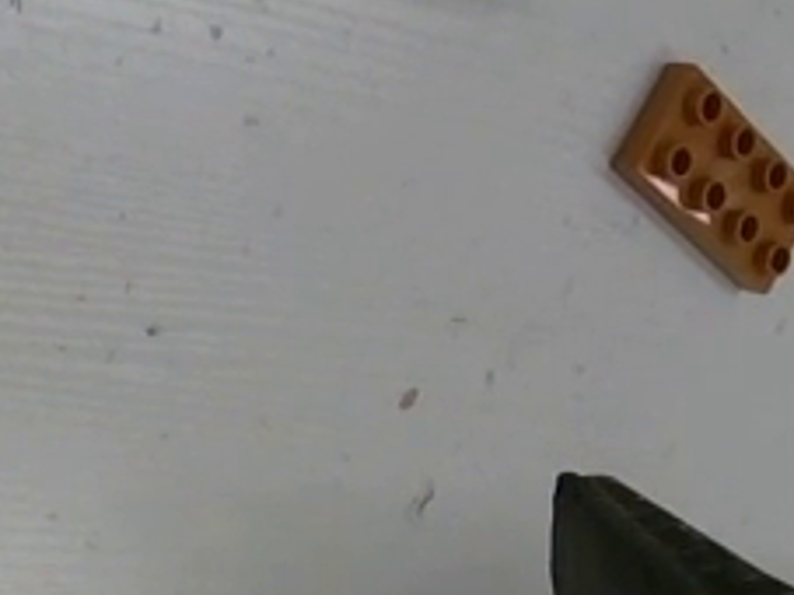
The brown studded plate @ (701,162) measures 34 millimetres across.
